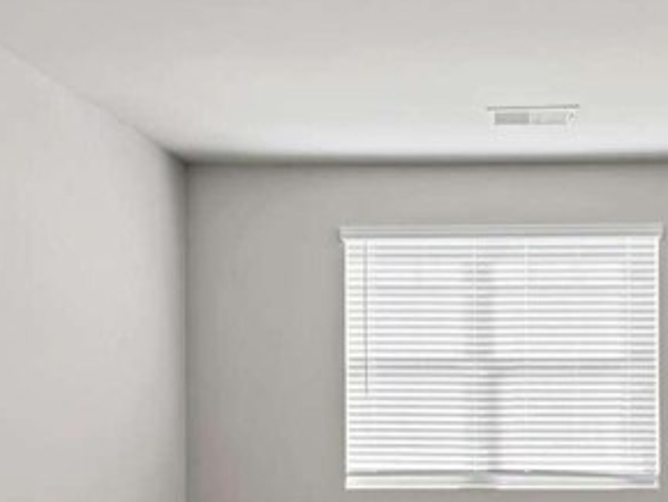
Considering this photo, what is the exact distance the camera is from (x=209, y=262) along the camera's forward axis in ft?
15.3

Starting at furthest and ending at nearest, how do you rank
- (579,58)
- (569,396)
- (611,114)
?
(569,396) → (611,114) → (579,58)

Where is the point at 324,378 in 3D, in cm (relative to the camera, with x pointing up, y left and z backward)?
(-73, 4, -445)

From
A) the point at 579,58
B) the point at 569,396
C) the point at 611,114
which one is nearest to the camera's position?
the point at 579,58

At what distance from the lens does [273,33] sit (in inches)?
108

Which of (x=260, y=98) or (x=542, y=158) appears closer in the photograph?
(x=260, y=98)

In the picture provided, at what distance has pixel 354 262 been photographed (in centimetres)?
447

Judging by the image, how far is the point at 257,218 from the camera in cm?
462

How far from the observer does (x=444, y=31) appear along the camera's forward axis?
2.61 metres

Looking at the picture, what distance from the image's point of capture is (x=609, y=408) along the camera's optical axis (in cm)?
410

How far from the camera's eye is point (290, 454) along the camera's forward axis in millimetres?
4449

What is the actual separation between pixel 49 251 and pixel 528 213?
7.95 feet

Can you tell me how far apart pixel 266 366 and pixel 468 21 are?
8.42ft

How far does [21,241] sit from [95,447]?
99cm

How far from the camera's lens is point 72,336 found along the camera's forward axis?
3.42 m

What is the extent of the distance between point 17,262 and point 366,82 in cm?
146

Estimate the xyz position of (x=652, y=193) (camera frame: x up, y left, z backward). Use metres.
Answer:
(0.33, -1.79, -4.17)

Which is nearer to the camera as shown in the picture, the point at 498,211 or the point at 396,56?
the point at 396,56

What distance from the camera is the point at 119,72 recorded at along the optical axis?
10.6 ft

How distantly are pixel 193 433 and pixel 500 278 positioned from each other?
1986mm

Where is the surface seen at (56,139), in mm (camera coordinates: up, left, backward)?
(424, 1077, -3396)

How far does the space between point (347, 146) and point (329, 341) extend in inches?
43.6

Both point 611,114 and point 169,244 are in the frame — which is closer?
point 611,114
